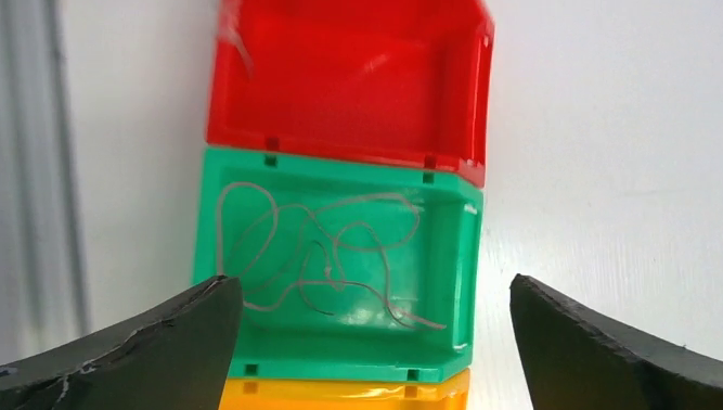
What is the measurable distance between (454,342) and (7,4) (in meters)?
0.372

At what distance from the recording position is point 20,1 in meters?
0.324

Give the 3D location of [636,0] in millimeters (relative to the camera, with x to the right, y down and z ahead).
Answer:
(237, -176, 396)

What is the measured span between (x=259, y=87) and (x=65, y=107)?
5.08 inches

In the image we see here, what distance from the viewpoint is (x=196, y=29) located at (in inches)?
13.20

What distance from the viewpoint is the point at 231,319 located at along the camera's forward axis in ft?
0.459

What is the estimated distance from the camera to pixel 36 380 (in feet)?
0.219

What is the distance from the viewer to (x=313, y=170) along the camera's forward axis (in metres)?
0.259

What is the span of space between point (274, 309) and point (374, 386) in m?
0.100

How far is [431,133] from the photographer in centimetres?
35.0

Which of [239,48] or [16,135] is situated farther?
[16,135]

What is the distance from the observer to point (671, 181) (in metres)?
0.389

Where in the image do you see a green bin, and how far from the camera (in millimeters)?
(467,247), 314 millimeters

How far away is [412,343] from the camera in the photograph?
1.050 feet

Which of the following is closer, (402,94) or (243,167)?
(243,167)

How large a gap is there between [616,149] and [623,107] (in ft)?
0.119

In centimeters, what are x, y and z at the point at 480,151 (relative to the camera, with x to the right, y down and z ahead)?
(8.3, -3.6, 31.9)

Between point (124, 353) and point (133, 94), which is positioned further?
point (133, 94)
